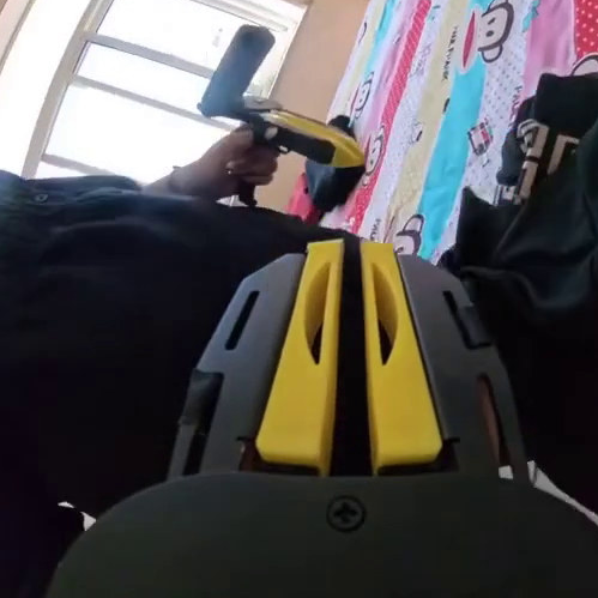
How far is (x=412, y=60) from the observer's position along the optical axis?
0.82m

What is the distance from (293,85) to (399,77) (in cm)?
113.3

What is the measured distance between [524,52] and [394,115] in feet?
1.52

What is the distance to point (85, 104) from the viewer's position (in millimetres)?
1780

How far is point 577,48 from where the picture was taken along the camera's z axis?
1.033 ft

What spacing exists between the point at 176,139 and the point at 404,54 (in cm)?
161.1

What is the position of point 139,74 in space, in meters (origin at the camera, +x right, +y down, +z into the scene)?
(-1.109, -1.412, 1.781)

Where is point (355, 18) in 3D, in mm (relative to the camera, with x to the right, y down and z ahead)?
(315, -1813, 1678)

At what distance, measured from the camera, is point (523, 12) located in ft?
1.38

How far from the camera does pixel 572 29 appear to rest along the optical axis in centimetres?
31.7

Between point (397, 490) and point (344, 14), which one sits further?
point (344, 14)

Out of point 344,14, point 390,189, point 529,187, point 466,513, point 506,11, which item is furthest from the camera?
point 344,14

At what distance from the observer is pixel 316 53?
1736 millimetres

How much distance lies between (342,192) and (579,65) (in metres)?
0.81

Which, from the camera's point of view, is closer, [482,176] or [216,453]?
[216,453]

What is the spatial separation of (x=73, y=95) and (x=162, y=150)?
78.7cm

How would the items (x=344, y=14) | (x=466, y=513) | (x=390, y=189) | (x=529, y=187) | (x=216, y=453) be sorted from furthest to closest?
(x=344, y=14)
(x=390, y=189)
(x=529, y=187)
(x=216, y=453)
(x=466, y=513)

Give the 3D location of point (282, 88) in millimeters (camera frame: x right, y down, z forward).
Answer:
(-136, -1266, 1789)

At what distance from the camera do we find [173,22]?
1.70 meters

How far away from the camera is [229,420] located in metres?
0.07

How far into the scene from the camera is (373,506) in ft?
0.16

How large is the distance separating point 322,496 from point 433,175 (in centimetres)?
73.8

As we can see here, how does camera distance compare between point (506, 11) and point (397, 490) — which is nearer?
point (397, 490)
